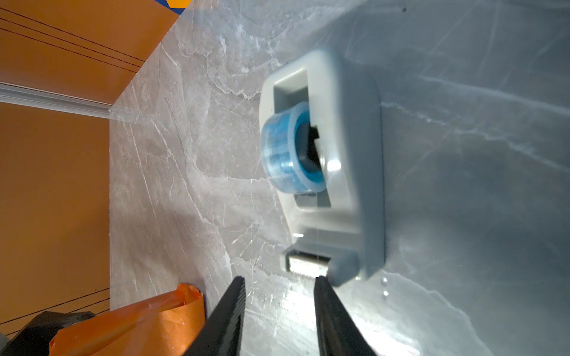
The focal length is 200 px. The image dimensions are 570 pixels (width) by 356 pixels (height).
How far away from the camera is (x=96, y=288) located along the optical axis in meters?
0.708

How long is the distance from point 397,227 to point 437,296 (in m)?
0.035

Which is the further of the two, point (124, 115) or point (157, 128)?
point (124, 115)

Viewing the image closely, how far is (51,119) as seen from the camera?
0.649m

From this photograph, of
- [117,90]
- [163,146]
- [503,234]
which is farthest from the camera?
[117,90]

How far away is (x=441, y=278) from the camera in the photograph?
0.101 metres

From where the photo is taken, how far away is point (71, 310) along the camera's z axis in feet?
2.180

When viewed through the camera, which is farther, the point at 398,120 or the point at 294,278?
the point at 294,278

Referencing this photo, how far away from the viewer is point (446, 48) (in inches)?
3.96

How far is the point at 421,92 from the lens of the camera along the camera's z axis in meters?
0.107

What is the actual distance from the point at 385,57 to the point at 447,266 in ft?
0.368

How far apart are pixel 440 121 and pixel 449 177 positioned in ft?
0.089

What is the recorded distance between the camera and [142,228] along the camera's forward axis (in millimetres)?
442

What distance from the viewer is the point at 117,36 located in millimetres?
404

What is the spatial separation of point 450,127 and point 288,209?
94mm

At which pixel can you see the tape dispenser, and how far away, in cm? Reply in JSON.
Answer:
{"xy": [348, 154], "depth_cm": 9.2}

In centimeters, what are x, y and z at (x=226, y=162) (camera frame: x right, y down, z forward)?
(-6.0, -1.0, 22.9)

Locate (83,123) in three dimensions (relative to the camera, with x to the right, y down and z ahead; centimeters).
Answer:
(-68.6, -15.9, 70.2)
